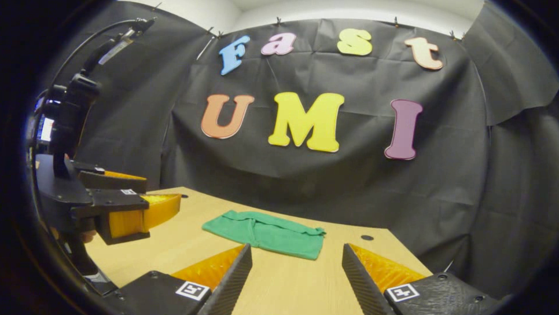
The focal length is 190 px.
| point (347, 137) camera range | 30.3 inches |
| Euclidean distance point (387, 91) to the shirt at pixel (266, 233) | 33.6 inches |
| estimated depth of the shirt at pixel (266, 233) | 22.9 inches |
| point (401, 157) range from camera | 26.3 inches |
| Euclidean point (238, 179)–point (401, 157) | 31.3 inches |
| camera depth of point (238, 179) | 37.2 inches |
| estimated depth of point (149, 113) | 35.6 inches |
